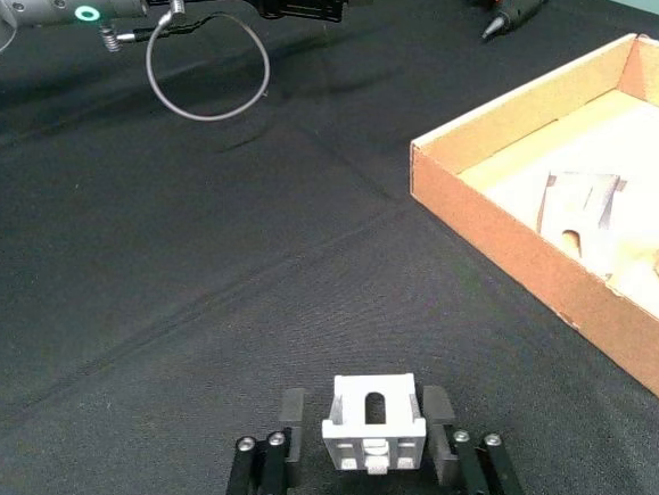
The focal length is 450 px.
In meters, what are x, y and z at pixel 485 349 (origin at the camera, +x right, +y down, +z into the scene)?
(0.073, 0.048, 0.210)

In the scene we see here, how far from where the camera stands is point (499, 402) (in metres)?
0.193

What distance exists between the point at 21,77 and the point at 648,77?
558mm

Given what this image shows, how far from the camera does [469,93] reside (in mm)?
357

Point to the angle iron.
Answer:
[369,422]

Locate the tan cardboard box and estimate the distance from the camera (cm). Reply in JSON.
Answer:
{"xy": [503, 237], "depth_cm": 22.4}

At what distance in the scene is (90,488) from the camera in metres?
0.187

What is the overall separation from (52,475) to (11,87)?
40.7 centimetres

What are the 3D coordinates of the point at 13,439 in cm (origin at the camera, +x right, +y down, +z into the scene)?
(-14.6, 8.9, 20.5)

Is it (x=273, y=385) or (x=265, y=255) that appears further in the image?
(x=265, y=255)

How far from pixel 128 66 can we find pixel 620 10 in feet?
1.582

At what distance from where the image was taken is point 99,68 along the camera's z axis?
44.8cm

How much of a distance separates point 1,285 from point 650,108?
449mm

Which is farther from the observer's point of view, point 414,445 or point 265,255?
point 265,255

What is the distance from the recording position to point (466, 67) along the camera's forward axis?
38.5 cm

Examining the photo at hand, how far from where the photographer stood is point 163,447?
19.6 centimetres

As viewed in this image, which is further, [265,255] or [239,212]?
[239,212]

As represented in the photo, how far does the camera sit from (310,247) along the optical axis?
264mm

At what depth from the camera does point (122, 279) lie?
0.263 metres
